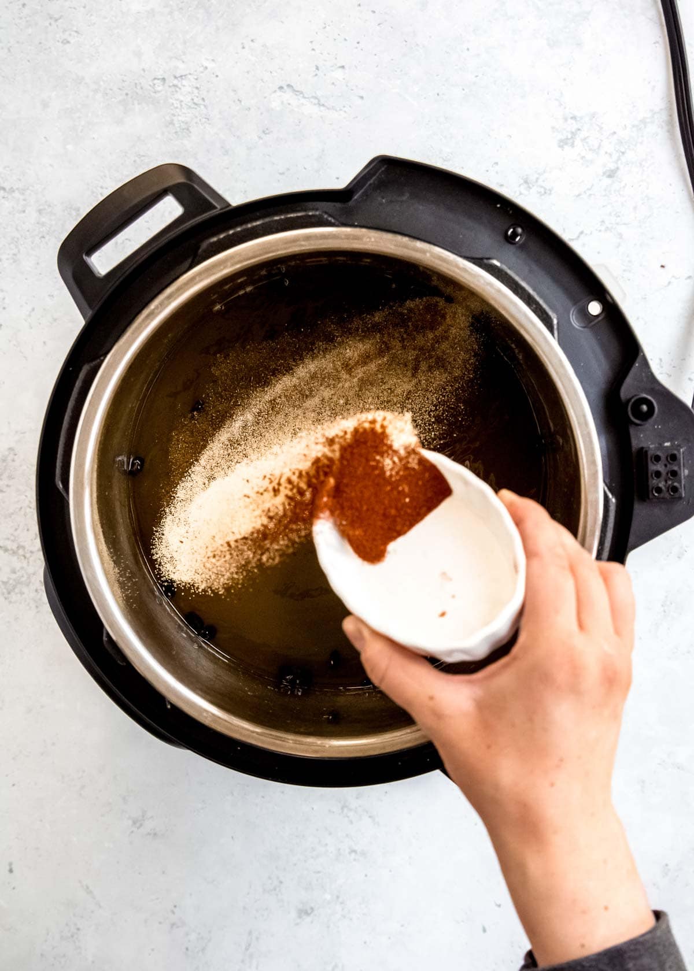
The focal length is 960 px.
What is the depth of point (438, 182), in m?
0.396
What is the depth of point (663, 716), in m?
0.501
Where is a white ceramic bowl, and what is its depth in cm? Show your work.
Pixel: (438, 574)
Opposite edges: (334, 589), (523, 560)
Span in the image = sqrt((523 - 334)^2 + (589 - 560)^2) = 191 px
True span ≈ 7.3 cm
Depth = focal length * true span / span in the image = 960 * 7.3 / 191 = 36.7 cm
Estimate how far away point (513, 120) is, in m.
0.484
